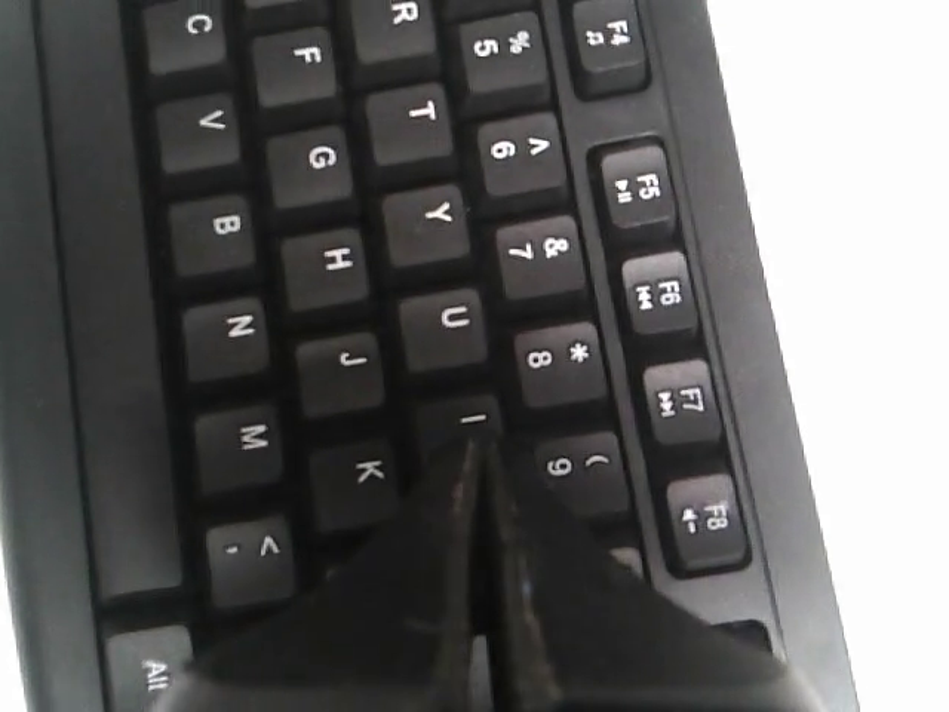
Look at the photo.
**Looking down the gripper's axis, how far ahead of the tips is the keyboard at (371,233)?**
Close to 3.0 centimeters.

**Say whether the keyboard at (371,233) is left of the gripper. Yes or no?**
yes

